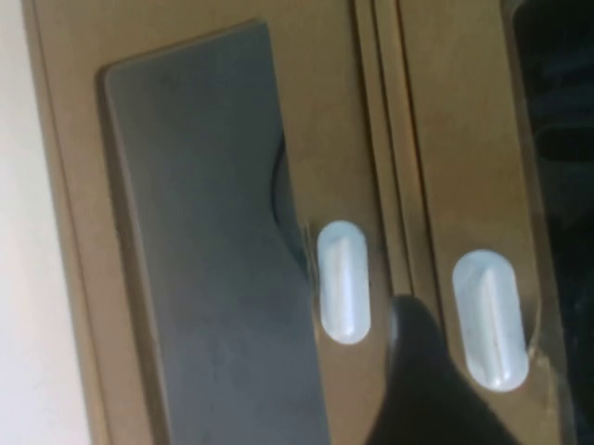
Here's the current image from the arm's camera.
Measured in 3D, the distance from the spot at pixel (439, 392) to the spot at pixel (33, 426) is 218 mm.
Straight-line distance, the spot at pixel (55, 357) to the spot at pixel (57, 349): 3 mm.
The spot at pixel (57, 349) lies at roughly 235 mm from the camera.
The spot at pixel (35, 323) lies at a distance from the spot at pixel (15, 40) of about 119 mm.
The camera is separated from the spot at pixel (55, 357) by 234 mm.
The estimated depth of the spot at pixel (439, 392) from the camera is 46 mm.
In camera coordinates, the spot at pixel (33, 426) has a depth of 221 mm.
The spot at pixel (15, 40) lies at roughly 239 mm from the camera.
